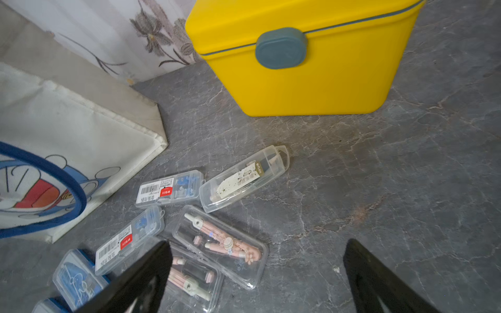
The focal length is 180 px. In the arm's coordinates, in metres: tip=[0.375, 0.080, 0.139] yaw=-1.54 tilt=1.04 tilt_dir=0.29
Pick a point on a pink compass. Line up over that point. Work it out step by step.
Pink compass: at (220, 245)
Where the gripper would land: (299, 257)
Error right in the picture ≈ -0.096 m
Error up in the picture ≈ 0.012 m
Picture right, in the arm's axes = (cos(yaw), sin(yaw)) = (cos(-1.54), sin(-1.54)) = (0.031, -1.000)
Picture up, in the arm's axes = (-sin(yaw), cos(yaw)) = (1.000, 0.031)
Move = error right × picture right + error up × picture up = -0.096 × (0.031, -1.000) + 0.012 × (1.000, 0.031) = (0.009, 0.096) m
New position = tip + move = (0.375, 0.080) + (0.009, 0.096) = (0.384, 0.176) m
Distance to move = √(0.009² + 0.096²) = 0.096 m
Lined up before moving (within 0.02 m)? 0.096 ≥ 0.02, so no
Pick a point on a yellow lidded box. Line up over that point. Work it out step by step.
Yellow lidded box: at (298, 76)
Where the gripper would land: (299, 257)
Error right in the picture ≈ 0.034 m
Error up in the picture ≈ 0.159 m
Picture right, in the arm's axes = (cos(yaw), sin(yaw)) = (cos(-1.54), sin(-1.54)) = (0.031, -1.000)
Picture up, in the arm's axes = (-sin(yaw), cos(yaw)) = (1.000, 0.031)
Move = error right × picture right + error up × picture up = 0.034 × (0.031, -1.000) + 0.159 × (1.000, 0.031) = (0.160, -0.029) m
New position = tip + move = (0.375, 0.080) + (0.160, -0.029) = (0.535, 0.051) m
Distance to move = √(0.160² + (-0.029)²) = 0.163 m
Lined up before moving (within 0.02 m)? 0.163 ≥ 0.02, so no
